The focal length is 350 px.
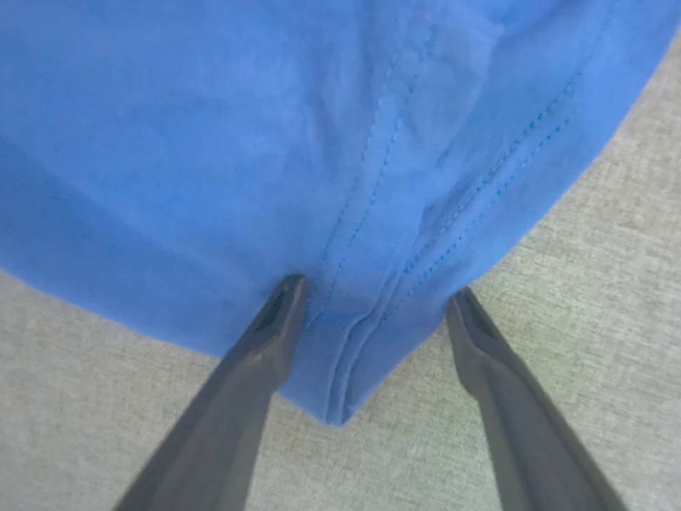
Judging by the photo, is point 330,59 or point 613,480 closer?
point 330,59

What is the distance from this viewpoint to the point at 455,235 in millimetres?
87

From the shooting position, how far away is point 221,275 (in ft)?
0.323

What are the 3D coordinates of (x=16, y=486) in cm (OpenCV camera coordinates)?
(-12.2, 8.7, 13.1)

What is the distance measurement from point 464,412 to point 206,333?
0.078 metres

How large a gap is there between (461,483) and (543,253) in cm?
7.5

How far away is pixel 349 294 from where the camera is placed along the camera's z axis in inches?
3.77

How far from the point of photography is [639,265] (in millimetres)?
85

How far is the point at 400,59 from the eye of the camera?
0.075 metres

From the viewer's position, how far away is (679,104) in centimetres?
7.7

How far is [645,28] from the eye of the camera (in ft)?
0.241

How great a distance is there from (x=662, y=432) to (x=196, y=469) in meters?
0.125

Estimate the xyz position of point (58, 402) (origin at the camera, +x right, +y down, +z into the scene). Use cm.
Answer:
(-9.2, 4.8, 11.6)

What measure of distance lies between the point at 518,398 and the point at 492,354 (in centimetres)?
1.1

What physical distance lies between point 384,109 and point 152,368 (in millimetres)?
99

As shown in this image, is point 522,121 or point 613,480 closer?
point 522,121

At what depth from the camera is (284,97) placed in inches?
3.32

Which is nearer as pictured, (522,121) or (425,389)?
(522,121)

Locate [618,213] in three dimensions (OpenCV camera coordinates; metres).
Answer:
(0.070, -0.011, 0.083)

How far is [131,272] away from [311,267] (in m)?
0.050

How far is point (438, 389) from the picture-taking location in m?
0.099
